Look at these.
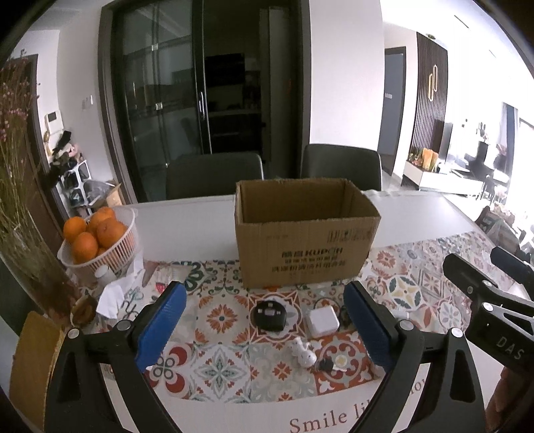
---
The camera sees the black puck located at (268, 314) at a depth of 12.0 inches.
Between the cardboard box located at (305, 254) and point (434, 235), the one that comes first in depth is the cardboard box located at (305, 254).
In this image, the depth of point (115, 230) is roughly 14.6 inches.
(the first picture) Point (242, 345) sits 11.2 inches from the camera.
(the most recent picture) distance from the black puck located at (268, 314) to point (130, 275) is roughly 9.2 inches
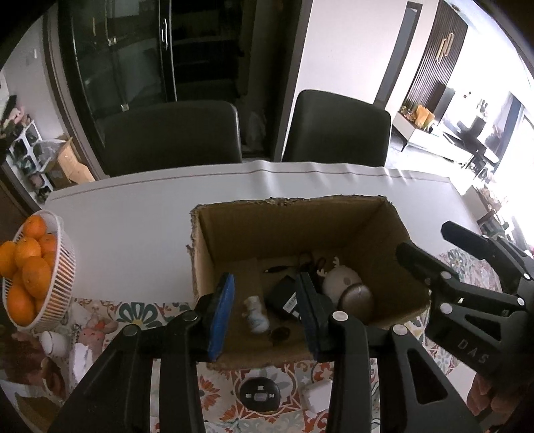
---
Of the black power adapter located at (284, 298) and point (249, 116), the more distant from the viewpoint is point (249, 116).
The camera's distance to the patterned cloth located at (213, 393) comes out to 8.3 inches.
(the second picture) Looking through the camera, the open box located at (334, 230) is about 10.7 inches away.
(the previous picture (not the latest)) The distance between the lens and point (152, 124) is 50.4 inches.
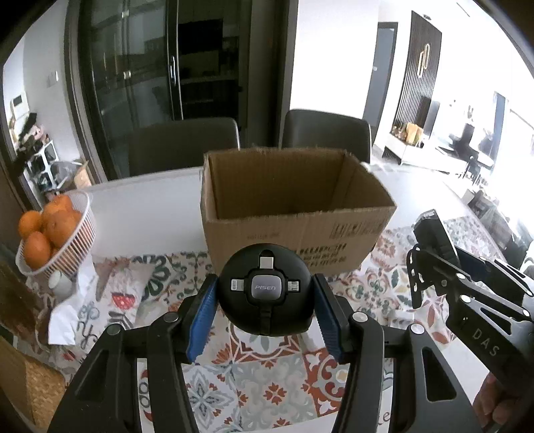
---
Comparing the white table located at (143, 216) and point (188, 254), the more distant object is the white table located at (143, 216).
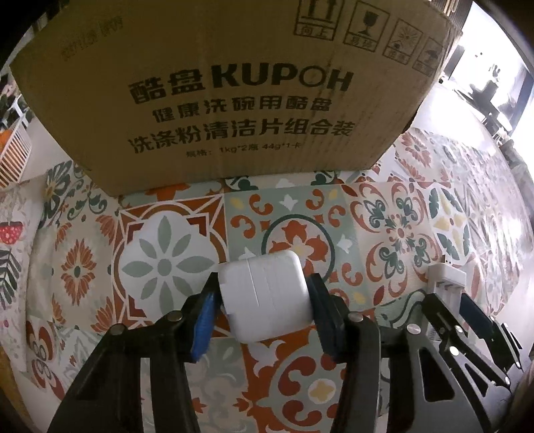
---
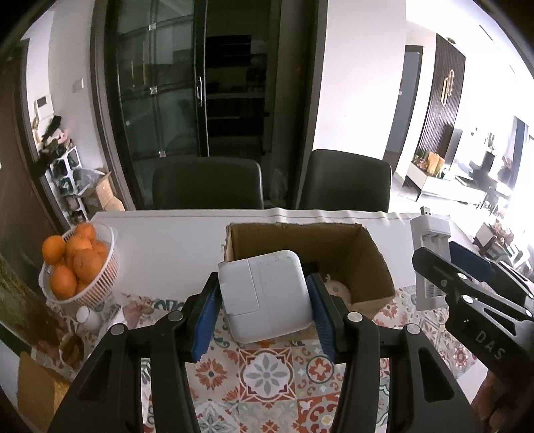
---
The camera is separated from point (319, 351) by 12.2 inches.
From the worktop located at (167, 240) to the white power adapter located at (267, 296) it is 18.5 inches.
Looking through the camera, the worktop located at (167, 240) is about 19.3 inches away.
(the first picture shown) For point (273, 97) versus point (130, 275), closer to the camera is point (130, 275).
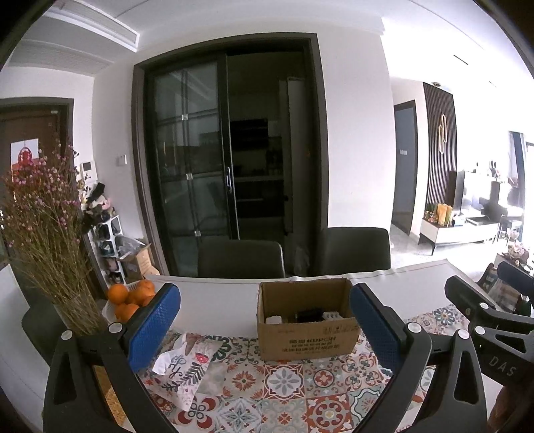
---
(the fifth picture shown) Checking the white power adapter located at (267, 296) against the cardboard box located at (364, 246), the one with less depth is the white power adapter.
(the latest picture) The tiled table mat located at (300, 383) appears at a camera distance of 14.3 inches.
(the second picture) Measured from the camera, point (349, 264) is 12.6 inches away.
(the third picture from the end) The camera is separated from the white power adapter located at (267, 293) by 3.8 inches.
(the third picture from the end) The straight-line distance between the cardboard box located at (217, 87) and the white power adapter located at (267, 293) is 3.9 inches.
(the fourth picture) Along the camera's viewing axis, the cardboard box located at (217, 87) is 2.9 inches out.
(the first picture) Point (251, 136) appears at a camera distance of 113.1 inches.
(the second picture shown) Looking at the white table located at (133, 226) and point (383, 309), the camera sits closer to point (383, 309).
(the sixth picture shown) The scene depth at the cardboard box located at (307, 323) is 14.5 inches.
